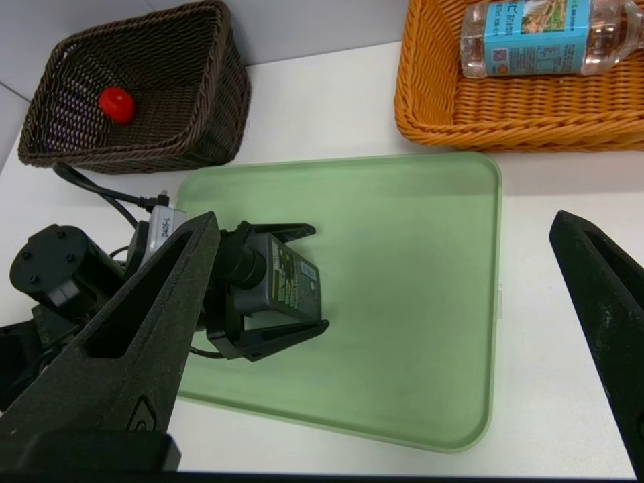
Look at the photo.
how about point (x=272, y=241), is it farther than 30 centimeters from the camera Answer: Yes
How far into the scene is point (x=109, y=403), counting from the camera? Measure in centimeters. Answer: About 6.5 centimeters
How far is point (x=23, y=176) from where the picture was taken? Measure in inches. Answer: About 29.2 inches
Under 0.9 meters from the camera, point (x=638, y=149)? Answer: Yes
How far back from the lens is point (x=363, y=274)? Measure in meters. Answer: About 0.425 meters
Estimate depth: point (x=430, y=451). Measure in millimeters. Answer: About 346 millimeters
